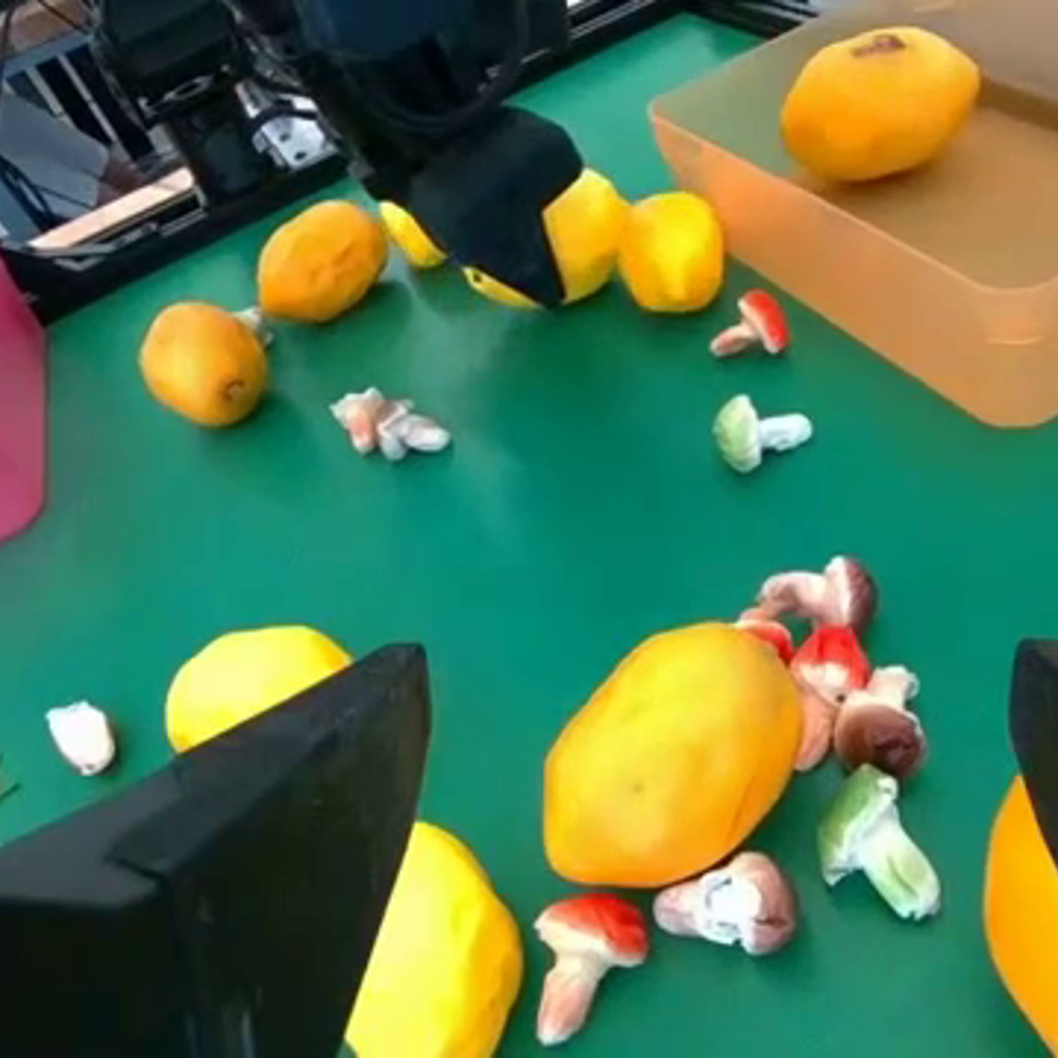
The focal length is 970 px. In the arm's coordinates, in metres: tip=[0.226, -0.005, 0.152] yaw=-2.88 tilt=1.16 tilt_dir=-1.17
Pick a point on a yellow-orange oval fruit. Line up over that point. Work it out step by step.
Yellow-orange oval fruit: pixel (674, 750)
Where the gripper would land: below the image
Offset right in the image ≈ -0.036 m
Offset up in the image ≈ 0.063 m
Image right, in the arm's axes = (cos(yaw), sin(yaw)) = (cos(-2.88), sin(-2.88)) = (-0.966, -0.259)
Image up, in the arm's axes = (-sin(yaw), cos(yaw)) = (0.259, -0.966)
Move = offset right × image right + offset up × image up = -0.036 × (-0.966, -0.259) + 0.063 × (0.259, -0.966) = (0.051, -0.052) m
Target = tip + move = (0.226, -0.005) + (0.051, -0.052) = (0.277, -0.057) m
Distance to move = √(0.051² + (-0.052)²) = 0.073 m
Lined up already (within 0.02 m)? 0.073 ≥ 0.02, so no
